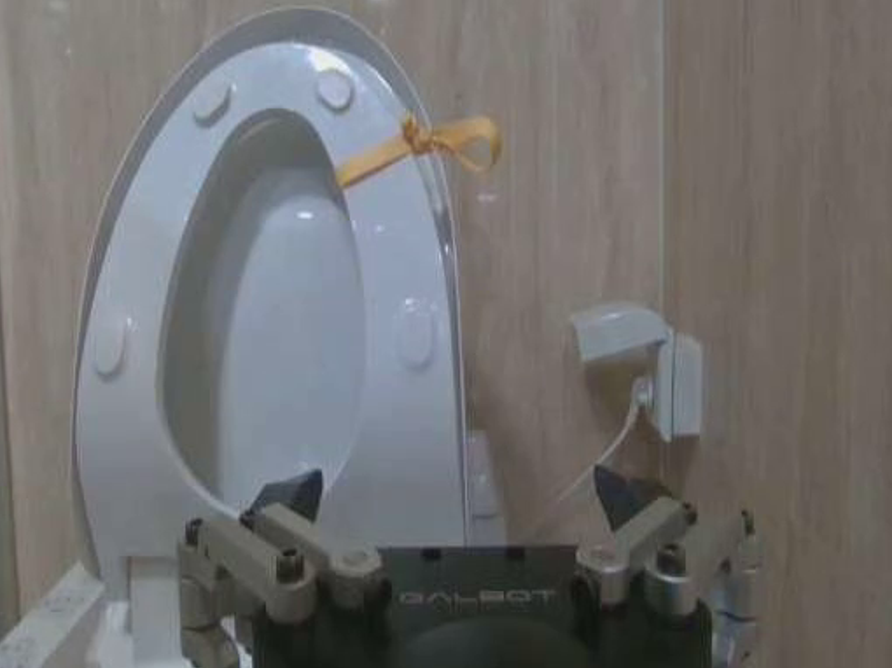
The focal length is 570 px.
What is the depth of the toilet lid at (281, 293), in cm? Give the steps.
True size ≈ 37.3 cm
Opposite edges: (82, 304), (454, 285)
Apparent size = sqrt((454 - 82)^2 + (304 - 285)^2) = 372 px
Distance from the camera = focal length * true size / apparent size = 570 * 37.3 / 372 = 57.2 cm
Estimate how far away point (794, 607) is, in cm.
46.9
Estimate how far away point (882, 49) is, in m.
0.371
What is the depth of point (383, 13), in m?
0.855
